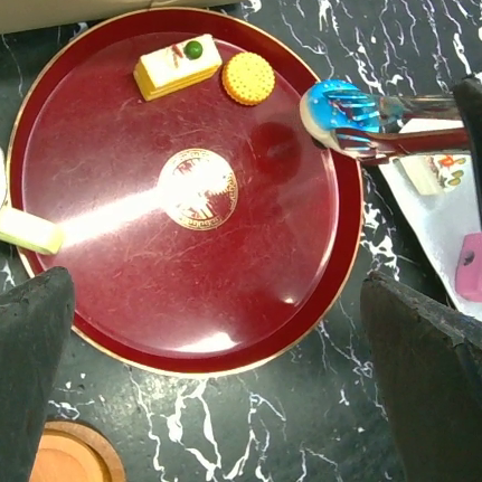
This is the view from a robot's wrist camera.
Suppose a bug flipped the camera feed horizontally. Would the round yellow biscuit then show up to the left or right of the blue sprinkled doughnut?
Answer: Right.
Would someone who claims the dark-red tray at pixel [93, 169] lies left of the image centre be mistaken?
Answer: No.
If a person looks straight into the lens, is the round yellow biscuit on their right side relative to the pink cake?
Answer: Yes.
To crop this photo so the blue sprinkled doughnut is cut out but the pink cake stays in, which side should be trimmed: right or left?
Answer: Left.
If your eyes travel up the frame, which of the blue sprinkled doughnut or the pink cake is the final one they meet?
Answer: The blue sprinkled doughnut.
